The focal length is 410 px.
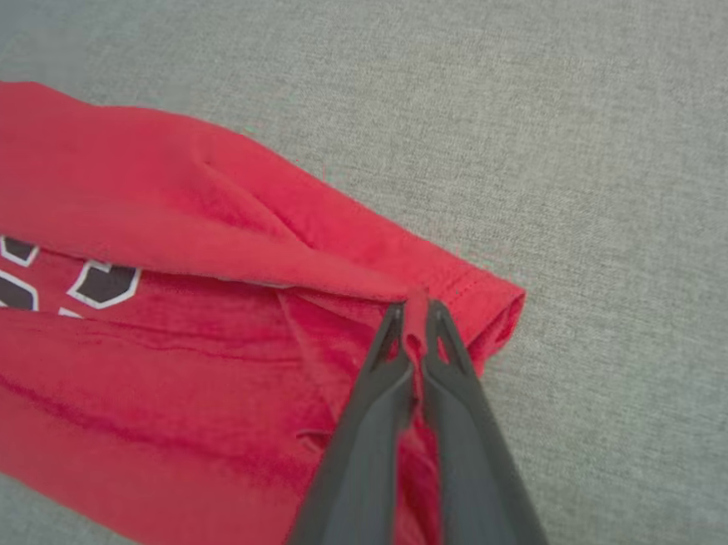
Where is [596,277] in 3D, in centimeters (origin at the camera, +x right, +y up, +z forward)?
(8.2, -0.2, 13.8)

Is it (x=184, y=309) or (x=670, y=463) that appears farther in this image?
(x=184, y=309)

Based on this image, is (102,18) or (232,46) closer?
(232,46)

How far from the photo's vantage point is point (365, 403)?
0.235 ft

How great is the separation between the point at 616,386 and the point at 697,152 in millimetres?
99

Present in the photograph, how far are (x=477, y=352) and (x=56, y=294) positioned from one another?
0.558 feet

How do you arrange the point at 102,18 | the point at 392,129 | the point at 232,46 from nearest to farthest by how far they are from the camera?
the point at 392,129 → the point at 232,46 → the point at 102,18

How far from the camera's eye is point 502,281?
0.134 m

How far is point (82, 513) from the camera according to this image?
14.9 centimetres

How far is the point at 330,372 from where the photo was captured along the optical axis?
0.135 metres

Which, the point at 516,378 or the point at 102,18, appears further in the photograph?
the point at 102,18

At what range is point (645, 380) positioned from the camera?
0.125 metres

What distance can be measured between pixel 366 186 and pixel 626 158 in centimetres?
10.3

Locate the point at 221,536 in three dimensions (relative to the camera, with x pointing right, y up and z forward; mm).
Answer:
(-45, -85, 133)

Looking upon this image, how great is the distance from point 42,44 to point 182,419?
0.781 ft

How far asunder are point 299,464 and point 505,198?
0.120 meters

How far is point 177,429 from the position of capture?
14.7cm

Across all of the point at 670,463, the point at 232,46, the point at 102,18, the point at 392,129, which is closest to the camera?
the point at 670,463

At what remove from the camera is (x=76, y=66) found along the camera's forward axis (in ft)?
0.747

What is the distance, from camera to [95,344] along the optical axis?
16.4cm

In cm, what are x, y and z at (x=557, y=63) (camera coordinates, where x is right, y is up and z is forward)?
(8.5, 9.2, 17.2)

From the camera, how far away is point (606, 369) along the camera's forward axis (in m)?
0.128

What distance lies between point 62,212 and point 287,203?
9.5 cm
